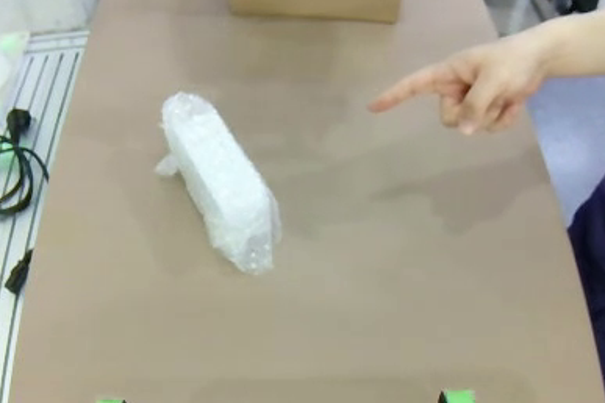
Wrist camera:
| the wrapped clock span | 7.9 inches |
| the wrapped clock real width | 2.8 inches |
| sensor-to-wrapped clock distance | 21.2 inches |
